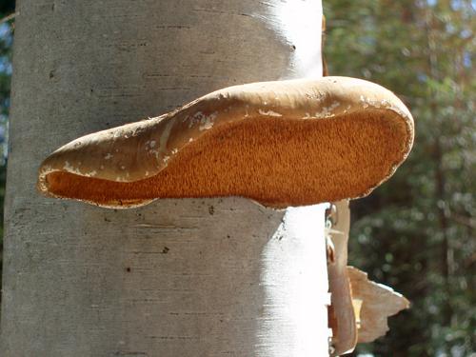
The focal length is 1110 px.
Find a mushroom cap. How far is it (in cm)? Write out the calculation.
Location: (244, 148)
Opposite edges: (38, 177), (412, 126)
Size in pixels = √((412 - 38)² + (177 - 126)²) = 377 px
True size ≈ 18.0 cm
Distance = focal length × true size / size in pixels = 1110 × 18.0 / 377 = 53.0 cm
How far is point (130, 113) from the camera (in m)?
0.548
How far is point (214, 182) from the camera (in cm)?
55.5
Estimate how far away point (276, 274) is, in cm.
56.3
